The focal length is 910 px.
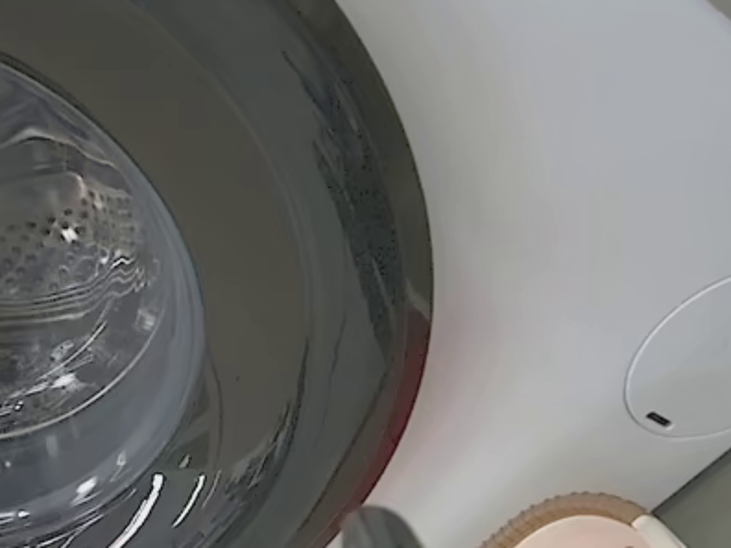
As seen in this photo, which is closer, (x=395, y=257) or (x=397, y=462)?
(x=395, y=257)

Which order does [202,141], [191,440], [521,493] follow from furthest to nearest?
[521,493] > [191,440] > [202,141]

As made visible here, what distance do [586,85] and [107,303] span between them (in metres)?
0.24

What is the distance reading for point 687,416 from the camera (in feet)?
1.89

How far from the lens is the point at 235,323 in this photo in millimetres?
430

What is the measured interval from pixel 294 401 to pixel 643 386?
21.3cm

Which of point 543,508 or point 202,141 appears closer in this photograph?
point 202,141

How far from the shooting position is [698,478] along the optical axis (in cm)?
63.4

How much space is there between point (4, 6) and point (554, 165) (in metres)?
0.26

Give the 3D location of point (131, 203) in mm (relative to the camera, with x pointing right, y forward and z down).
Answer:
(-107, 421, -34)

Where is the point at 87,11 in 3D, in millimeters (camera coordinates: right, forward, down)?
(-98, 329, -93)

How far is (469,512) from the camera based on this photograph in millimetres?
571

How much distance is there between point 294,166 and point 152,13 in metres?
0.08

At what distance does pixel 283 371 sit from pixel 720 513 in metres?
0.33

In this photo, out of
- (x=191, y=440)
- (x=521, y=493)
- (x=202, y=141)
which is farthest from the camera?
(x=521, y=493)

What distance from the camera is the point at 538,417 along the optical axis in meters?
0.54

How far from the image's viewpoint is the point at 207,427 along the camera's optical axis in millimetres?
465

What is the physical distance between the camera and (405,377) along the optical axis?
448mm

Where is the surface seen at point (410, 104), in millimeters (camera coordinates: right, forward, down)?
(17, 423, -71)

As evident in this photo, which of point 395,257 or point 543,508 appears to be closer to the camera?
point 395,257

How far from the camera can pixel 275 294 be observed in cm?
41.7

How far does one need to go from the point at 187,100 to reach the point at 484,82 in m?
0.14

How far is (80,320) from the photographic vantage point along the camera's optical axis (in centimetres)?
46.6
